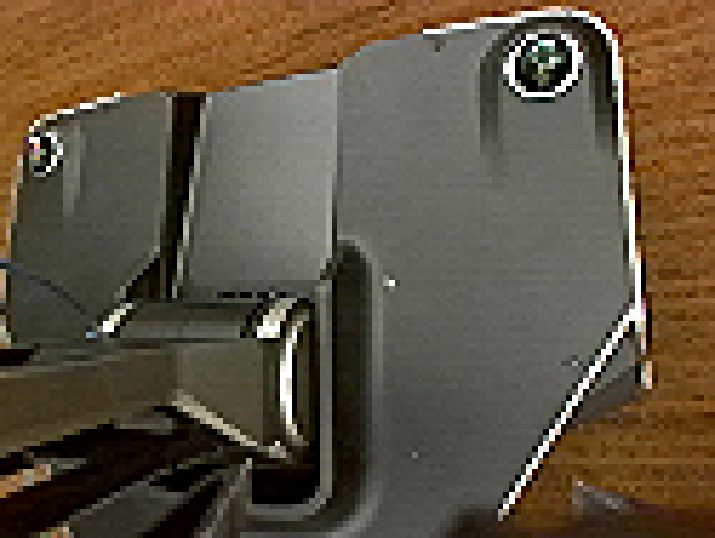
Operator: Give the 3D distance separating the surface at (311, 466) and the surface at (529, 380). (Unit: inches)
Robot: It's about 7.0 inches.
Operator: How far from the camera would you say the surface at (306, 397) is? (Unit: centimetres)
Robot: 37.2 centimetres, roughly.
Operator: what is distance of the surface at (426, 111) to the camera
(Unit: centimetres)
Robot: It's roughly 45.0 centimetres from the lens.
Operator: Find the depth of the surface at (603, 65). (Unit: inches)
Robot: That's 16.1 inches.
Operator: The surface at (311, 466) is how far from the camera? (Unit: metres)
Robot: It's about 0.392 metres away.
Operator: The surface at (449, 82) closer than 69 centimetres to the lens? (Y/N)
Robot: Y
